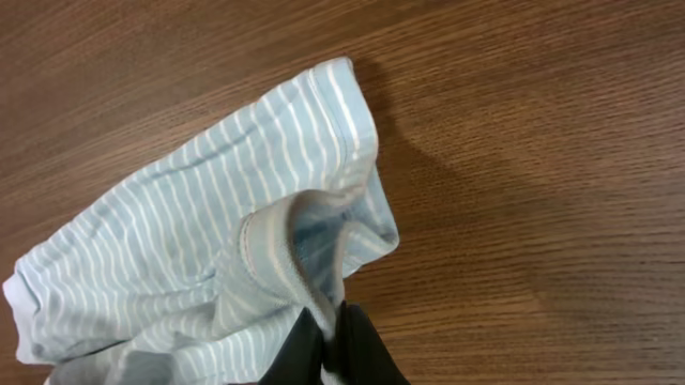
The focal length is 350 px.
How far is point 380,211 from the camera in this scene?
0.17 meters

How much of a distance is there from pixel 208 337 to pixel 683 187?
236mm

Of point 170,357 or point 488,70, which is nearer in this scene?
point 488,70

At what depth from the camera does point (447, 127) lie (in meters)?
0.16

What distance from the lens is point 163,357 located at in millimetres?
216

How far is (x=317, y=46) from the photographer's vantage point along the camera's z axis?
0.18 m

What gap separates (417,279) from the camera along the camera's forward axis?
169 millimetres

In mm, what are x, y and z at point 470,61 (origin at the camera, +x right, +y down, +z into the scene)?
(60, -59, 157)

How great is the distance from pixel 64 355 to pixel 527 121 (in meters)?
0.33

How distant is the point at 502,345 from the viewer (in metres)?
0.16

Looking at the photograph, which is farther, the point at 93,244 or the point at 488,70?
the point at 93,244

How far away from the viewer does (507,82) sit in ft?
0.50

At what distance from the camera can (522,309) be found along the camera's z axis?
156mm

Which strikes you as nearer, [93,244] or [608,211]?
[608,211]

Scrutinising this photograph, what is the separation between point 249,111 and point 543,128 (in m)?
0.14

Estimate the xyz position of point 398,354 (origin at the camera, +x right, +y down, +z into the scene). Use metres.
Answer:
(0.030, 0.082, 0.174)

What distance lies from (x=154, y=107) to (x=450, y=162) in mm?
178

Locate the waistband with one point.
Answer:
(285, 251)
